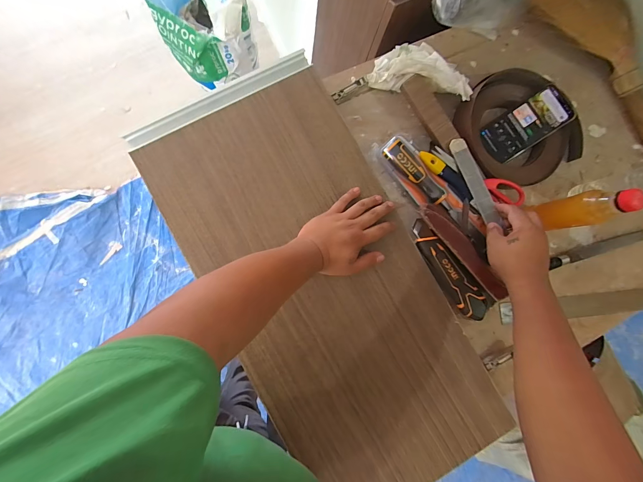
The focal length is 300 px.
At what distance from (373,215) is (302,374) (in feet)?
0.916

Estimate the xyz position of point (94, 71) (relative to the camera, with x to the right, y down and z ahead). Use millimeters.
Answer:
(-934, -699, 1218)

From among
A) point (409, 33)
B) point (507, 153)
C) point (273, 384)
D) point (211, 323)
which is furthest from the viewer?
point (409, 33)

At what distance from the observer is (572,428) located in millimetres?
297

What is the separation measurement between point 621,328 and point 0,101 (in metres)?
2.834

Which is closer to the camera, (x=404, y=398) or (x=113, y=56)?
(x=404, y=398)

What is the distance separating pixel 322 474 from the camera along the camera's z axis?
1.517 ft

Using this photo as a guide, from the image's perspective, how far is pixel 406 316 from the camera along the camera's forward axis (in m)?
0.494

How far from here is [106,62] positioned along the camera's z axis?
1221mm

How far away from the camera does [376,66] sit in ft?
1.813

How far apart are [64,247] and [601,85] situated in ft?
5.548

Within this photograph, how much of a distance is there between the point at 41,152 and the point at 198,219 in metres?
1.225

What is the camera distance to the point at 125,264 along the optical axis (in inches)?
46.64

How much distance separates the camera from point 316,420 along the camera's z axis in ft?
1.539

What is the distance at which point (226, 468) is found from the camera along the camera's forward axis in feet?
0.875

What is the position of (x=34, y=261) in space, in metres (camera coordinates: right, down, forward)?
(-1.100, 0.078, 1.132)

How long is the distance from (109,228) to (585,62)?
152.7cm

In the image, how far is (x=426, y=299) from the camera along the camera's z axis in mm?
496

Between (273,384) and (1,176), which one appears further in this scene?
(1,176)

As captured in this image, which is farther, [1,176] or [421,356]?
[1,176]

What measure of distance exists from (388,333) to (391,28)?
61.6 centimetres

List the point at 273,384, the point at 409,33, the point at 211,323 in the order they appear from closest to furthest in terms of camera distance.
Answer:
1. the point at 211,323
2. the point at 273,384
3. the point at 409,33

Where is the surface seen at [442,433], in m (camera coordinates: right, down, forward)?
(0.196, 0.312, 0.479)
